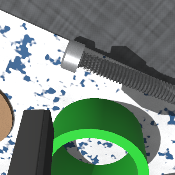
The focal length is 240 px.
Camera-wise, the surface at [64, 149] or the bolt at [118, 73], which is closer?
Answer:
bolt at [118, 73]
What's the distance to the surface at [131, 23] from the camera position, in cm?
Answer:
19.5
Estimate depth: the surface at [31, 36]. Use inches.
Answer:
8.1
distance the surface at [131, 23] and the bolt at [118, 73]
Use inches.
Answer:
1.7
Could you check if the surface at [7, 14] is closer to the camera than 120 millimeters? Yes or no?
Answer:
No.
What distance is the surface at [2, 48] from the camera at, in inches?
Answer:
8.4
